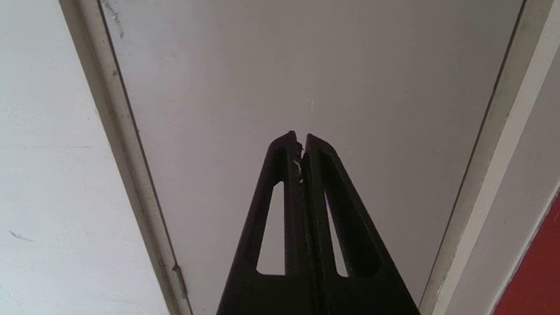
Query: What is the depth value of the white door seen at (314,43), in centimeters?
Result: about 54.3 cm
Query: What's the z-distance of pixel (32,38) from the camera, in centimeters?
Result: about 50.8 cm
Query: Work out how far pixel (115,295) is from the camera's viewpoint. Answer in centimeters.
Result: about 87.0 cm
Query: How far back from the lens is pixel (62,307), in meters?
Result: about 0.911 m
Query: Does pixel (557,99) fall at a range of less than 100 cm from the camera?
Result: yep
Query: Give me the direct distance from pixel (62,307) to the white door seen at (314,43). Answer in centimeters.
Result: about 79.4 cm
